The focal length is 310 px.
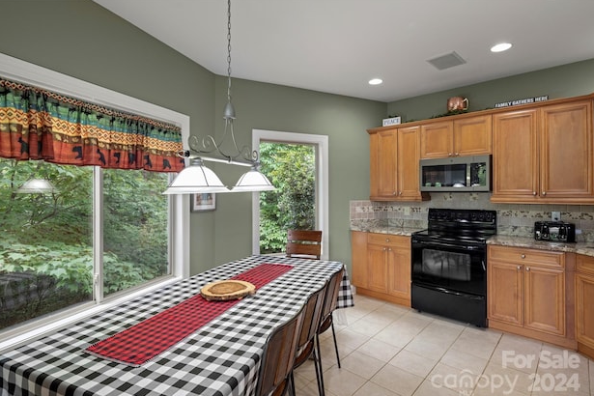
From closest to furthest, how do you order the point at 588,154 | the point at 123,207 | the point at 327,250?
1. the point at 123,207
2. the point at 588,154
3. the point at 327,250

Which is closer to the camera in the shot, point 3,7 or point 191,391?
point 191,391

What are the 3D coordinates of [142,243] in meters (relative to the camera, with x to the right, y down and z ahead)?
(-1.29, 0.38, 2.57)

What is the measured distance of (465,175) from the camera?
138 inches

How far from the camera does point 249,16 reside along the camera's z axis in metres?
2.28

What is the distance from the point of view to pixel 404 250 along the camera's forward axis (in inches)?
146

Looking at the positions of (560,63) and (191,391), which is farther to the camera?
(560,63)

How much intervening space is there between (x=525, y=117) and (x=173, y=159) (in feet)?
11.2

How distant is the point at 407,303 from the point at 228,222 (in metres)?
2.32

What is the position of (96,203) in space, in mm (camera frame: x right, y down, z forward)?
(-1394, 38, 2134)

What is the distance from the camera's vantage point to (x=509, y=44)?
9.05ft

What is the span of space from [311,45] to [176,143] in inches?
57.4

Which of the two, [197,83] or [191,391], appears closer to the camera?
[191,391]

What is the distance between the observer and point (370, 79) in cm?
358

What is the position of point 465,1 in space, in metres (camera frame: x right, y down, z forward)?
(1.14, -1.33, 2.14)

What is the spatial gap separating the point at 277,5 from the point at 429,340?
3086mm

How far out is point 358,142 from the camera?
4295 millimetres

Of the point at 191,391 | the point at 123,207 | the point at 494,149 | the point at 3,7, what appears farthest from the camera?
the point at 494,149

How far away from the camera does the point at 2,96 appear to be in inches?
60.7

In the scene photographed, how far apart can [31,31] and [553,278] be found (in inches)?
166

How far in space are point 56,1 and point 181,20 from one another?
0.77 m

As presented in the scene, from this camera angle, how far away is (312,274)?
2367mm

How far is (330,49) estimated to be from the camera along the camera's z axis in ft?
9.24
